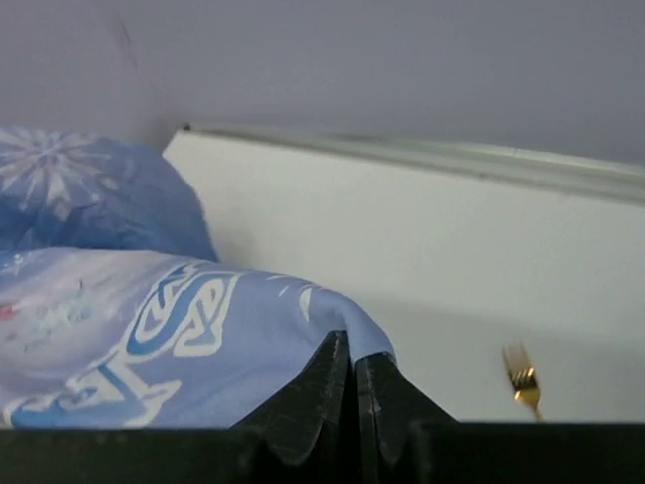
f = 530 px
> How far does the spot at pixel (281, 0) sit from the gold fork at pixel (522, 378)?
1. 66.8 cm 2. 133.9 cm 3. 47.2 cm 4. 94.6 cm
3
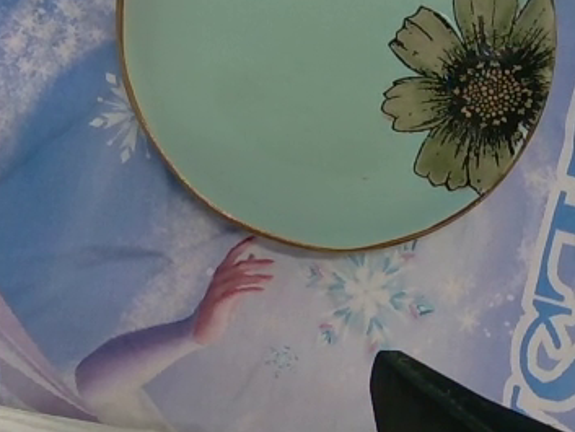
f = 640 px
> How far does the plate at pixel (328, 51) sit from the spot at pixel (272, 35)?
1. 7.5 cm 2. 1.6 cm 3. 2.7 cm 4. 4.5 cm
3
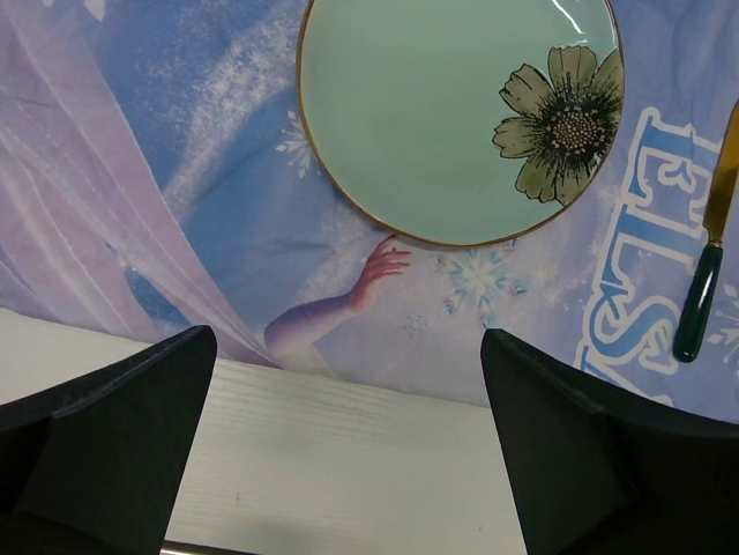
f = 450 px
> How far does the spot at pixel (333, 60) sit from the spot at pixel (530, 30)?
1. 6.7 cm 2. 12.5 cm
2
